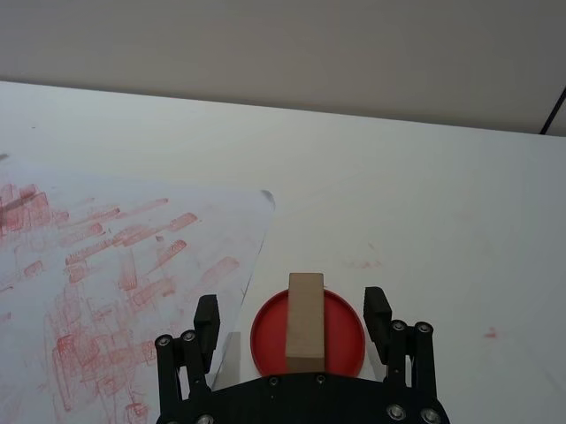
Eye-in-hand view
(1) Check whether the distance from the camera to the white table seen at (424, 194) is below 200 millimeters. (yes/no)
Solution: no
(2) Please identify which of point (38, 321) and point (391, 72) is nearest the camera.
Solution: point (38, 321)
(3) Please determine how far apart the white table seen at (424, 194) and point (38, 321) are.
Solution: approx. 286 millimeters
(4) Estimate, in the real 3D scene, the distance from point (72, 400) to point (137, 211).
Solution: approx. 140 millimeters
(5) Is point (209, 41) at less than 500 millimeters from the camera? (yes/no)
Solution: yes
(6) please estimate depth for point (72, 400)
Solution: approx. 188 millimeters
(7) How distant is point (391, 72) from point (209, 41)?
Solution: approx. 179 millimeters
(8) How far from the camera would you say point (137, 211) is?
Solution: approx. 282 millimeters
